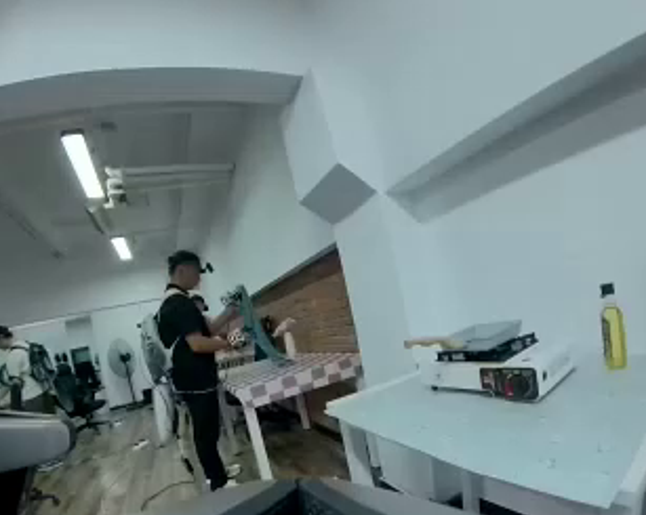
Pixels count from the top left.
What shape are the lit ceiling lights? Long, narrow rectangles.
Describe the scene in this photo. This is a white-walled indoor room with a wood-look floor, seen at a wide angle. A person in dark clothes with gear on their head and back stands at a table with a checked cover, holding up a greenish item. Nearer the camera, a pale table holds a white portable stove, and others can be seen near chairs and a fan at the far left.
Of pixel (514,286) and pixel (146,289), which is a longer way from the camera? Pixel (146,289) sits farther back.
Estimate the camera's range to the pan located at (489,339). I need it in inches. Roughly is fine. Somewhere near 27 inches.
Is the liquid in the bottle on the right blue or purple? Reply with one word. Yellow.
Estimate the real-world distance between pixel (146,289) and the pan located at (489,339). I need it in inches. Roughly is fine. Just about 208 inches.
